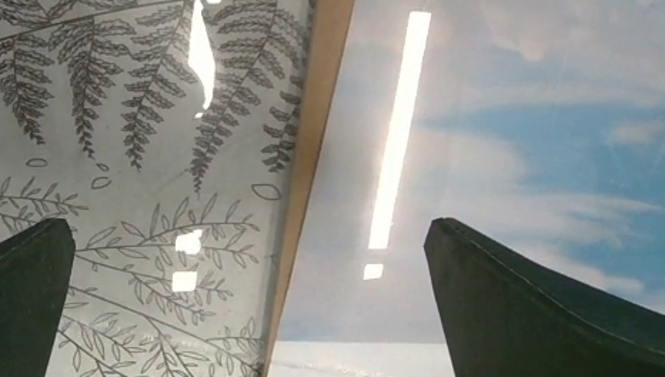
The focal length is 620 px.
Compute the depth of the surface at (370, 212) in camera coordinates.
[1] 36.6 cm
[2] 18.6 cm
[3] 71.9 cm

[2]

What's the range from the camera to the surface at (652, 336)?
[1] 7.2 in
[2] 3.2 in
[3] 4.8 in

[2]

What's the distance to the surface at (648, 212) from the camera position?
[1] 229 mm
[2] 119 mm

[1]

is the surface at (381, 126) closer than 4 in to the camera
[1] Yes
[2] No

[2]

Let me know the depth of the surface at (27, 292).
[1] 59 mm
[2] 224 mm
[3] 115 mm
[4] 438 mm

[3]

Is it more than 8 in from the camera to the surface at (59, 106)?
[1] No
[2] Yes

[1]

